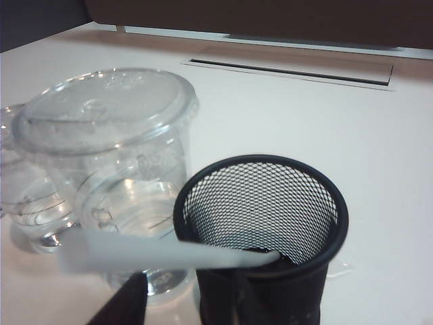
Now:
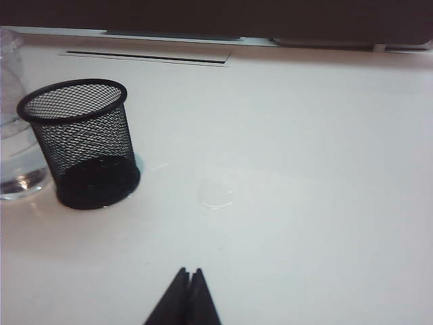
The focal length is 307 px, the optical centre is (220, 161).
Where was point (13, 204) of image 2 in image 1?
[154, 312]
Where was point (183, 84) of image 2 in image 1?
[340, 119]
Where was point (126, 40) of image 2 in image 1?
[254, 49]
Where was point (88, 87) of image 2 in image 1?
[274, 168]
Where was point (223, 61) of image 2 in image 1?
[386, 83]
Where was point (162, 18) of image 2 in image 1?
[302, 24]
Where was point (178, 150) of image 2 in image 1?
[367, 245]
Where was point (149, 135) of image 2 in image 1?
hidden
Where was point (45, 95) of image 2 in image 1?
[215, 176]
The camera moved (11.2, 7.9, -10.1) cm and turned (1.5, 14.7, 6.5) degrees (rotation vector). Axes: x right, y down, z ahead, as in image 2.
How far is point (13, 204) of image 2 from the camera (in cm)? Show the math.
Same point in image 1: (154, 312)
Lens distortion: small
Without the rotation = (154, 312) rotated by (-1.5, -14.7, -6.5) degrees = (84, 348)
Disparity in y = 348 - 204 = 144 px
Pixels from centre = 348 - 161 = 187 px
Depth = (focal length * move down - pixels from centre * move ahead) / disparity = (307 * 7.9 - 187 * (-10.1)) / 144 = (2425.3 - (-1888.7)) / 144 = 4314 / 144 = 30.0 cm
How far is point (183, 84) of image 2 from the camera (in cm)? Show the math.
Same point in image 1: (340, 119)
Lens distortion: small
Without the rotation = (340, 119) rotated by (-1.5, -14.7, -6.5) degrees = (251, 121)
Disparity in x = 251 - 183 = 68 px
Pixels from centre = 251 - 220 = 31 px
Depth = (focal length * move right - pixels from centre * move ahead) / disparity = (307 * 11.2 - 31 * (-10.1)) / 68 = (3438.4 - (-313.1)) / 68 = 3751.5 / 68 = 55.2 cm
